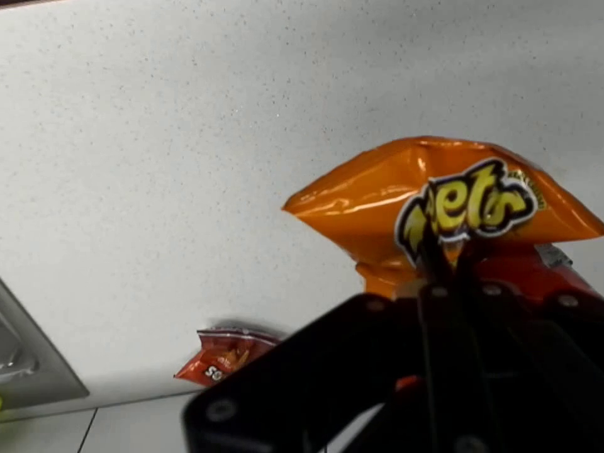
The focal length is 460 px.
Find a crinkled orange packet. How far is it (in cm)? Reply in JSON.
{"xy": [459, 186], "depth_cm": 14.5}
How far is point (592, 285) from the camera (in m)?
0.74
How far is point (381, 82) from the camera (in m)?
0.52
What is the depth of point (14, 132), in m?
0.52
